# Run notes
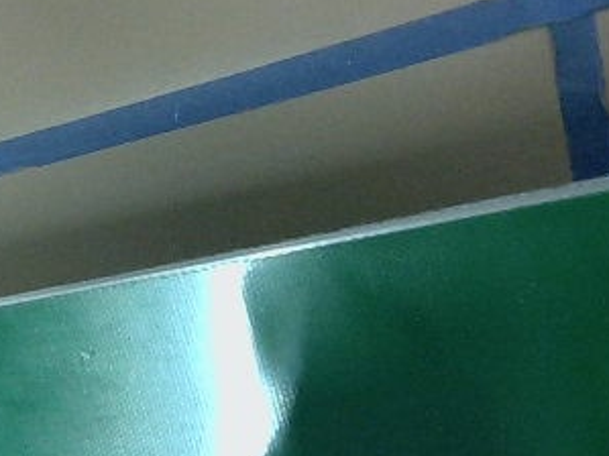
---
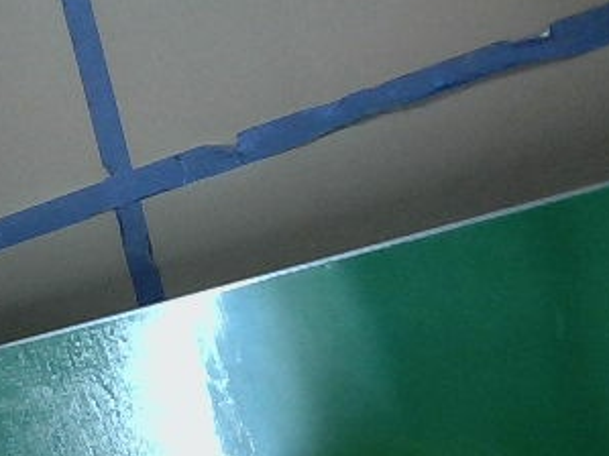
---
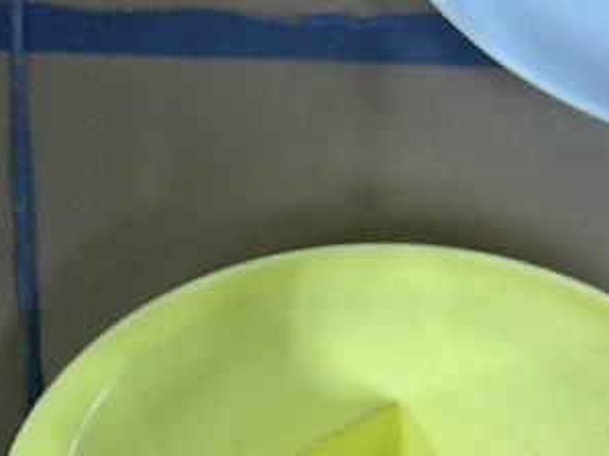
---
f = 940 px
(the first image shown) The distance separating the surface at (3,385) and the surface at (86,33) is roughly 11 cm.
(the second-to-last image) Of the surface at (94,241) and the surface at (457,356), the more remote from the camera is the surface at (94,241).
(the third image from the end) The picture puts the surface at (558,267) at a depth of 16 cm.
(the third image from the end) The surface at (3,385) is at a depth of 19 cm.
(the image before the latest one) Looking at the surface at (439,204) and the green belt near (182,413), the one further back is the surface at (439,204).
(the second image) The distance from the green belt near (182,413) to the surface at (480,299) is 7 cm.
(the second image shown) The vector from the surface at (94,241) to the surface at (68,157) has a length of 3 cm.
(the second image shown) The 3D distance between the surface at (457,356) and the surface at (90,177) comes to 15 cm.
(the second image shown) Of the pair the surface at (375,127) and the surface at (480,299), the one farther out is the surface at (375,127).
